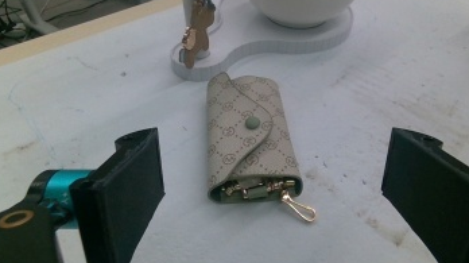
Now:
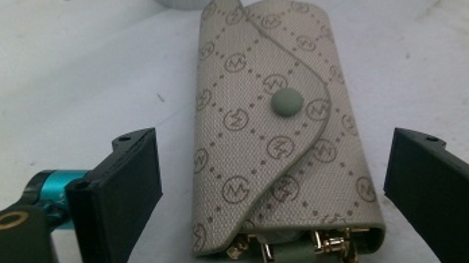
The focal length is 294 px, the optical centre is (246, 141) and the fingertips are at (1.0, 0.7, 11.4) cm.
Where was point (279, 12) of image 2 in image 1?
[249, 82]
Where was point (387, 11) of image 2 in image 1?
[314, 81]
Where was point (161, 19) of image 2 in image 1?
[181, 86]
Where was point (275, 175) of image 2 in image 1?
[246, 152]
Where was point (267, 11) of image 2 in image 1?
[243, 82]
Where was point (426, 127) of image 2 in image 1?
[332, 141]
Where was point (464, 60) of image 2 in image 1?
[355, 106]
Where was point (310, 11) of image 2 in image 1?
[266, 82]
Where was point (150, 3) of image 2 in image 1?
[174, 77]
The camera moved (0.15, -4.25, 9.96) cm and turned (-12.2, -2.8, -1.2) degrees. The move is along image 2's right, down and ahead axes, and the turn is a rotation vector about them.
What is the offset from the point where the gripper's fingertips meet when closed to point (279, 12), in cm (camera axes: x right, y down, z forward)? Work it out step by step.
Match in image 1: (249, 82)
Lens distortion: small
With the camera's turn undone = (249, 82) rotated by (12.2, 2.8, 1.2) degrees = (266, 13)
Disparity in x = 266 − 279 = -13 px
Pixels from centre = 266 − 246 = 20 px
Depth = (focal length × move right − pixels from centre × move ahead) ÷ disparity = (294 × 0.15 − 20 × 9.96) ÷ (-13) = (44.1 − 199.2) ÷ (-13) = -155.1 ÷ (-13) = 11.9 cm
Right of the camera = (x − centre x) × depth ÷ focal length = (279 − 246) × 11.9 ÷ 294 = 1.3 cm
Down from the camera = (y − centre y) × depth ÷ focal length = (12 − 141) × 11.9 ÷ 294 = -5.2 cm
Offset = (right, down, depth) − fingertips = (1.3, -5.2, 11.9) − (1.0, 0.7, 11.4) = (0.3, -5.9, 0.5) cm
Between the fingers? no
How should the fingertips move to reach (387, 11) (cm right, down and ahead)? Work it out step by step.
Match in image 1: (314, 81)
Lens distortion: small
With the camera's turn undone = (314, 81) rotated by (12.2, 2.8, 1.2) degrees = (337, 12)
Disparity in x = 337 − 387 = -50 px
Pixels from centre = 337 − 246 = 91 px
Depth = (focal length × move right − pixels from centre × move ahead) ÷ disparity = (294 × 0.15 − 91 × 9.96) ÷ (-50) = (44.1 − 906.36) ÷ (-50) = -862.26 ÷ (-50) = 17.2 cm
Right of the camera = (x − centre x) × depth ÷ focal length = (387 − 246) × 17.2 ÷ 294 = 8.2 cm
Down from the camera = (y − centre y) × depth ÷ focal length = (11 − 141) × 17.2 ÷ 294 = -7.6 cm
Offset = (right, down, depth) − fingertips = (8.2, -7.6, 17.2) − (1.0, 0.7, 11.4) = (7.2, -8.3, 5.8) cm
Between the fingers? no
